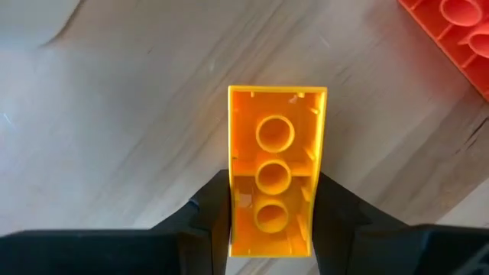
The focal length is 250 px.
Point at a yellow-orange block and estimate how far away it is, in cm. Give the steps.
Location: (277, 114)
Endpoints: (277, 86), (277, 256)
Apparent size = 256 - 86 = 170 px
Physical size ≈ 6.1 cm
Depth = focal length · physical size / apparent size = 250 · 6.1 / 170 = 9.0 cm
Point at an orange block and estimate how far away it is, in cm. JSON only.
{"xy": [452, 19], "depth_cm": 8.8}
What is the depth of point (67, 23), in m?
0.10
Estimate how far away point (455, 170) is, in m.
0.11
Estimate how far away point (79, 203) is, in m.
0.12
